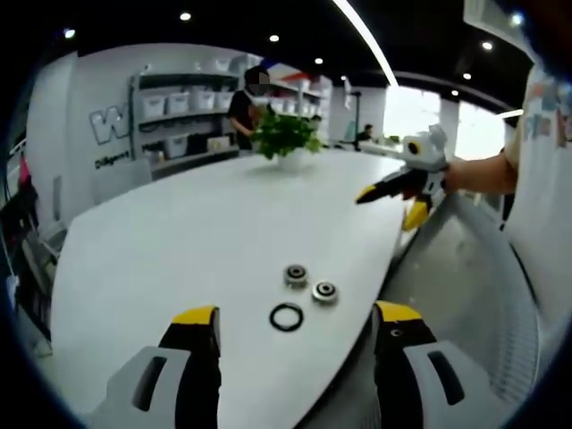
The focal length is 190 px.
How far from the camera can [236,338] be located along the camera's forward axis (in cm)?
21.2

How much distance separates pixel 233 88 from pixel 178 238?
9.375ft

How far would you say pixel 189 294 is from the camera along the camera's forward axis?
26.9cm

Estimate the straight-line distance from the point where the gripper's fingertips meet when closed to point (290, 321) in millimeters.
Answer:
153

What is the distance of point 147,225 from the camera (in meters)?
0.457

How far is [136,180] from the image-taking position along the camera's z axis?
2.877ft

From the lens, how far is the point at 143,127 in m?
1.605

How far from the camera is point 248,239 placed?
42.2cm

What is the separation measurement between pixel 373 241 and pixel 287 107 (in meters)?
3.306

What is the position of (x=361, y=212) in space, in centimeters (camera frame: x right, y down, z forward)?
(21.0, -2.5, 55.7)

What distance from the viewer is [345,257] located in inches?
14.57

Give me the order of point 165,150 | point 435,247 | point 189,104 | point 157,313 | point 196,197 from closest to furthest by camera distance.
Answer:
point 157,313
point 435,247
point 196,197
point 189,104
point 165,150

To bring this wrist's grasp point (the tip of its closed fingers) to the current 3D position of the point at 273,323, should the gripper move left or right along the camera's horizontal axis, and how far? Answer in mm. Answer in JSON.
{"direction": "left", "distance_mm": 30}

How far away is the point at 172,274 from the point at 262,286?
0.181 meters

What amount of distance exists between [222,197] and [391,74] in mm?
5256

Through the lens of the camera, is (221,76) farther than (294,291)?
Yes

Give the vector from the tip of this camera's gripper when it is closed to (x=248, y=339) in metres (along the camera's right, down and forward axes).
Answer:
(-0.063, 0.099, 0.097)

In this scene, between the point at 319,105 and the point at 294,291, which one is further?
the point at 319,105

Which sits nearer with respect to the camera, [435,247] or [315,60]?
[435,247]

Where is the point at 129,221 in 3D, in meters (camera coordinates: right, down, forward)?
(-0.566, 0.003, 0.479)

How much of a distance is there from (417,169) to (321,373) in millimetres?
349

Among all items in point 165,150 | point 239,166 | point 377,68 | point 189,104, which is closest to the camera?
point 239,166

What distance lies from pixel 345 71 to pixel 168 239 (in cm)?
542.3

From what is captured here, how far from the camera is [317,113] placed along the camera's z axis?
3706 mm

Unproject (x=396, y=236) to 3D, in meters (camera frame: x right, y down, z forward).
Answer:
(0.267, 0.041, 0.440)

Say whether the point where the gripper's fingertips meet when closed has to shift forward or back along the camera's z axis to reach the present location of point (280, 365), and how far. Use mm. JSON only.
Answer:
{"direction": "forward", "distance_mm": 66}

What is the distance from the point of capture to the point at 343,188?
0.760m
